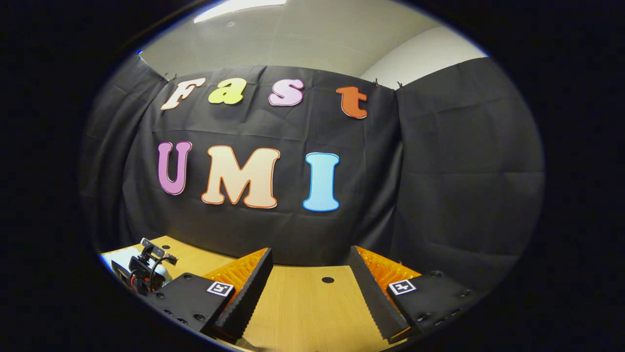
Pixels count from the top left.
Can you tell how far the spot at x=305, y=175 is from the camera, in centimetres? 74.9 centimetres, roughly.
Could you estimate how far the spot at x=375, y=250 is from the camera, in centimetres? Around 82.1 centimetres.
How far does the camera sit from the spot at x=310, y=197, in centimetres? Somewhere near 73.6 centimetres.
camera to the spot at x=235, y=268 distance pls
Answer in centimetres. The camera is 9.9 centimetres from the spot at x=235, y=268.
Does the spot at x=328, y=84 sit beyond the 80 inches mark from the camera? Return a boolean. False
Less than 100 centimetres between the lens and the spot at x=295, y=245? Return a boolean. True
